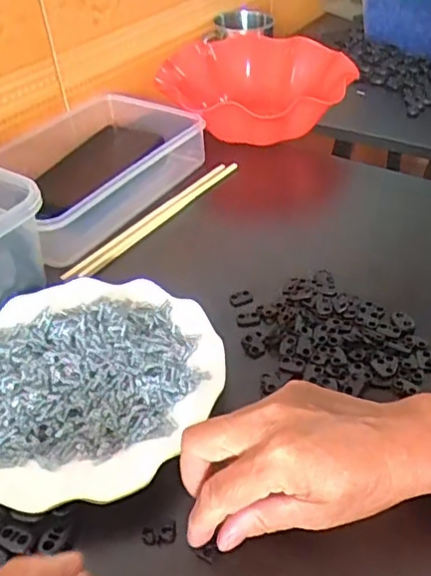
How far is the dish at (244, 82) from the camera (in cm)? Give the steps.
Edges: (155, 78), (346, 94)
Physical size ≈ 23.9 cm
Apparent size = √((346 - 155)² + (94 - 78)²) = 192 px
Focal length ≈ 590 px
Distance = focal length · physical size / apparent size = 590 · 23.9 / 192 = 73.4 cm
